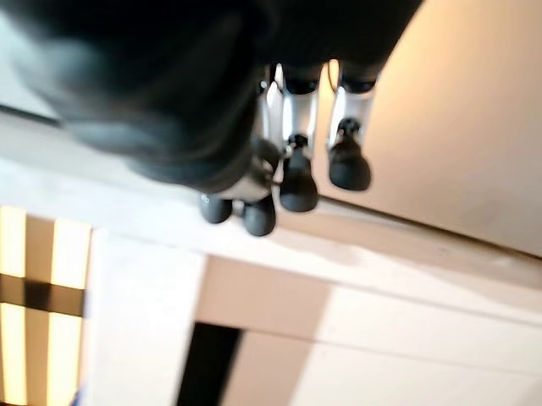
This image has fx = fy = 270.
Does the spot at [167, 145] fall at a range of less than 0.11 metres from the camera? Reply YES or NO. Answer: YES.
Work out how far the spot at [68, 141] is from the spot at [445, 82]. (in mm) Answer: 277
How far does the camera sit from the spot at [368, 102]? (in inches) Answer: 6.4
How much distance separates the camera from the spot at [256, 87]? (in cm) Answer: 6.8
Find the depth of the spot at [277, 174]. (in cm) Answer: 16.6
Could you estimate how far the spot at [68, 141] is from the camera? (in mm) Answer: 179
